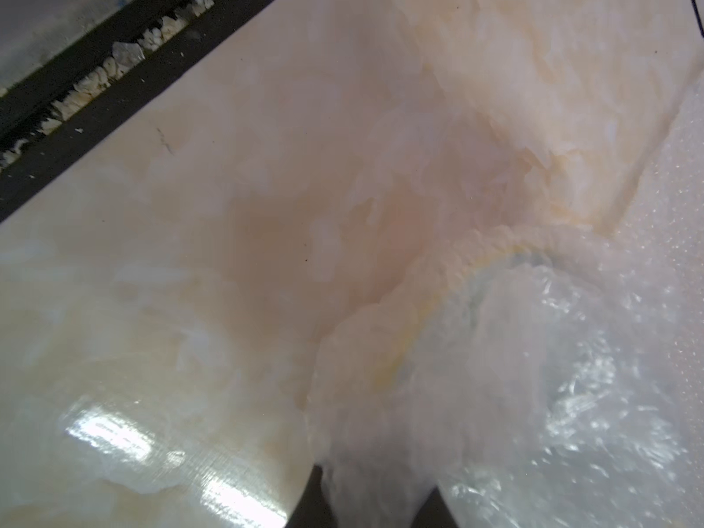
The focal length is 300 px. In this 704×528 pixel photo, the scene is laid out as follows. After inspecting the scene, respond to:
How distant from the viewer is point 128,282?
105 millimetres

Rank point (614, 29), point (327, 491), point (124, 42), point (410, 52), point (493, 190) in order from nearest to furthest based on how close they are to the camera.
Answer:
1. point (327, 491)
2. point (124, 42)
3. point (410, 52)
4. point (493, 190)
5. point (614, 29)

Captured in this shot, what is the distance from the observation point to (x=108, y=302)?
0.10 m

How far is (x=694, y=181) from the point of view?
217 millimetres

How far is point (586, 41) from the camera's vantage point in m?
0.17

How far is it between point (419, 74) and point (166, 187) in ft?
0.38

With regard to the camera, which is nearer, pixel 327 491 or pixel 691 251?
pixel 327 491

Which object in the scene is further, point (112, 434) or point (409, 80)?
point (409, 80)

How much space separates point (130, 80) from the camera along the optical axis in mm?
101

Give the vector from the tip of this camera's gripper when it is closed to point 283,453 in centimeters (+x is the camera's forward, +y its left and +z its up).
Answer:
(3.0, 3.3, -2.5)

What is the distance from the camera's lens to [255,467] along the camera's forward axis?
0.12m

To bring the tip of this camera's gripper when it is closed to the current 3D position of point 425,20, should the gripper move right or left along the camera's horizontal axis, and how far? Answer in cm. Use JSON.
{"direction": "right", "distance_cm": 3.0}

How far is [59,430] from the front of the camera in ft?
0.33

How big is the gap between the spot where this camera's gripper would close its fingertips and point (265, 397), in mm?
47

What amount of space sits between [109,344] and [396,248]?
0.369 ft

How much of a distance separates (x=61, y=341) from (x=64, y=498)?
4.9 cm

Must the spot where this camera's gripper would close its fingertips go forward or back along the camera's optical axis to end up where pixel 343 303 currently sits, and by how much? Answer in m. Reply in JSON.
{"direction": "forward", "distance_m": 0.034}

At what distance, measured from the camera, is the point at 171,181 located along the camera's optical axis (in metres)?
0.11

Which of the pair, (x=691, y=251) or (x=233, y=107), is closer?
(x=233, y=107)

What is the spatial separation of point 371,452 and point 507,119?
163 mm

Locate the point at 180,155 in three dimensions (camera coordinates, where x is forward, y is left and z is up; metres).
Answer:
(0.107, 0.061, 0.036)

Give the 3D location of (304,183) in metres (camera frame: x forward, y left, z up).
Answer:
(0.121, 0.019, 0.031)

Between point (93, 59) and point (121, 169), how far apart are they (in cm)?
3.3

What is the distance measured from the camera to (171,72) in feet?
0.34

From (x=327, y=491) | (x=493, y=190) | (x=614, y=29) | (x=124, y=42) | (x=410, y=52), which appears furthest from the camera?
(x=614, y=29)

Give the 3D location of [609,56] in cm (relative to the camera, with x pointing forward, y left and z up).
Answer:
(17.9, -16.5, 12.4)

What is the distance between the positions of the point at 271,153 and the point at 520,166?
13.3cm
